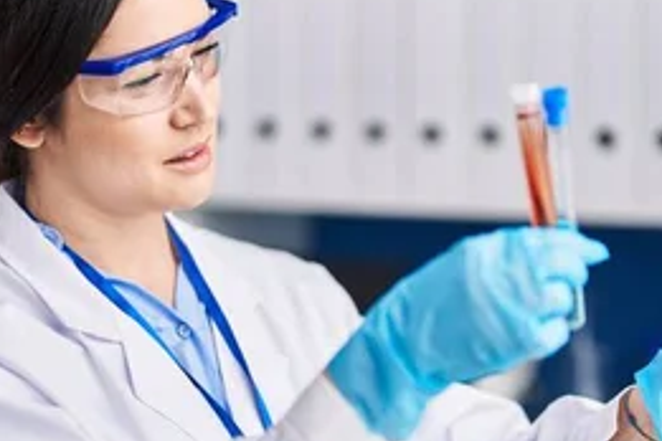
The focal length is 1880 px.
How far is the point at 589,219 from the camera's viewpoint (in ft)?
8.20

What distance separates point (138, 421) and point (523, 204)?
1046 millimetres

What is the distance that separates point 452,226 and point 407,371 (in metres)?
1.60

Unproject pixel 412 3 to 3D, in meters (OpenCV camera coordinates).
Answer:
(0.11, -0.28, 2.47)

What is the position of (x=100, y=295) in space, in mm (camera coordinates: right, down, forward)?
(-189, 61, 1544)

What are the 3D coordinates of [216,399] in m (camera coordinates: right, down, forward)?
(-0.10, 0.15, 1.58)

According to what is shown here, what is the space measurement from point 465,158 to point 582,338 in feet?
1.10

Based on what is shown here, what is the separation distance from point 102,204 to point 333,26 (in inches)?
40.2

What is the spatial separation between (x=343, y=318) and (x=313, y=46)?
2.65 ft

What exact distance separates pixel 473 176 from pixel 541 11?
0.23 metres

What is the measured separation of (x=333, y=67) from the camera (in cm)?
252

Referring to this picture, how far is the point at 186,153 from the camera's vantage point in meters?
1.48

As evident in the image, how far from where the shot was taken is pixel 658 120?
237cm

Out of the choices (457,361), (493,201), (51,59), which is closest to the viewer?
(457,361)

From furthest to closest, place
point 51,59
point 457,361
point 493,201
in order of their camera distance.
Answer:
point 493,201
point 51,59
point 457,361

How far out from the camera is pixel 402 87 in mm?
2489

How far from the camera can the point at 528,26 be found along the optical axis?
2.41 m

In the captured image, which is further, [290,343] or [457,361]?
[290,343]

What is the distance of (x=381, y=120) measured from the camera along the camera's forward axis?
250cm

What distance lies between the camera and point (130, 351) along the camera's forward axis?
1519mm

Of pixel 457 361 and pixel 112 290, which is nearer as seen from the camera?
pixel 457 361

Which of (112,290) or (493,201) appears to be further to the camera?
(493,201)

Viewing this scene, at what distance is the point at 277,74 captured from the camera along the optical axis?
2.55 metres
